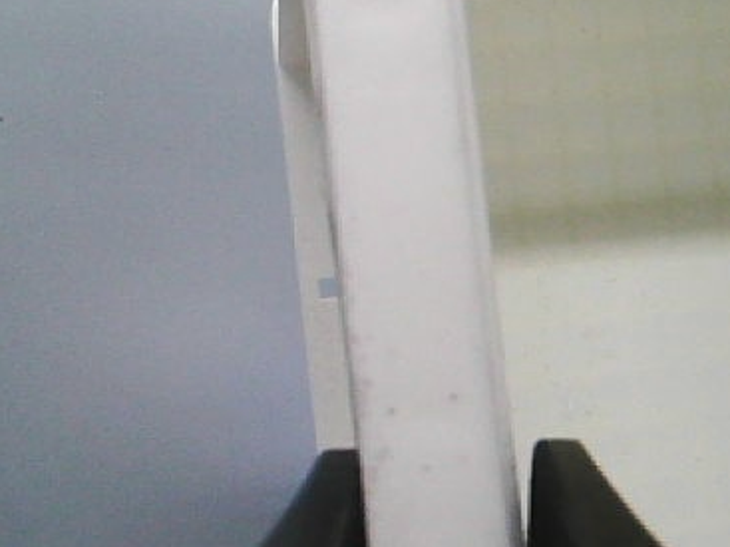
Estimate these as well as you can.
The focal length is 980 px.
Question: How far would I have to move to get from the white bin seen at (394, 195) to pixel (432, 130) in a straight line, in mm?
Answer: approx. 8 mm

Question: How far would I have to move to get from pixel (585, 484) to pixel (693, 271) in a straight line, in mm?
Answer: approx. 237 mm

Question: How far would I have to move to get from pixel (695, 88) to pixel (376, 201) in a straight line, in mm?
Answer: approx. 264 mm

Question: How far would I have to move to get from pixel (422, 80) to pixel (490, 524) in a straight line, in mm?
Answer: approx. 44 mm

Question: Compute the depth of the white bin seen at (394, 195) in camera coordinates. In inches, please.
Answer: approx. 3.8 in

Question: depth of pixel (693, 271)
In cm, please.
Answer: approx. 32.1 cm

